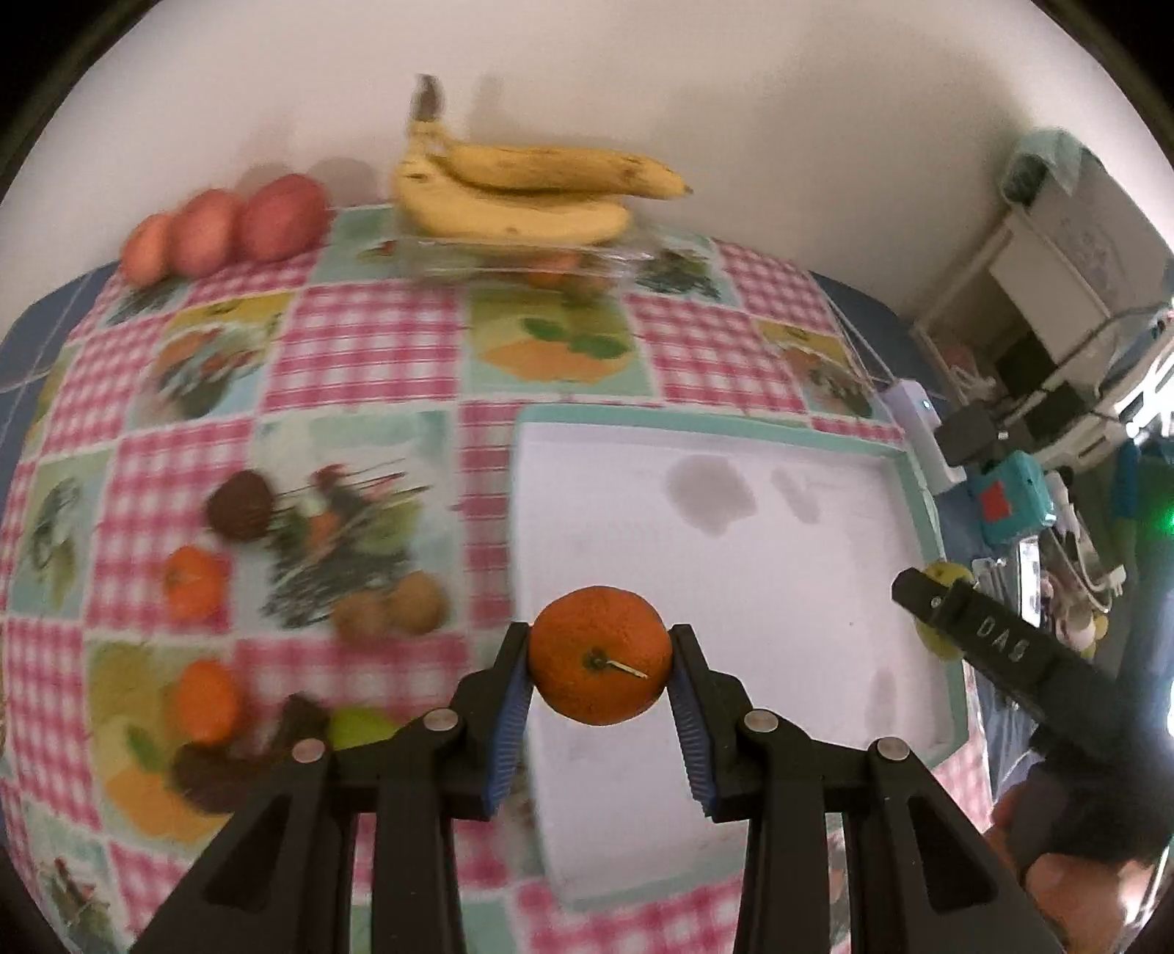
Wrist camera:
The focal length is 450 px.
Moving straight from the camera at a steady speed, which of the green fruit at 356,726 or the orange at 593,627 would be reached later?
the green fruit
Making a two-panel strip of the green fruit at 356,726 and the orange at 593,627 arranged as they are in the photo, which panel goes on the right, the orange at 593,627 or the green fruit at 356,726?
the orange
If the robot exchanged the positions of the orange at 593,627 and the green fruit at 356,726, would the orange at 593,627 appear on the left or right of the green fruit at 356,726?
left
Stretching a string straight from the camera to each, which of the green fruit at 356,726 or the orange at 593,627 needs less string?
the orange
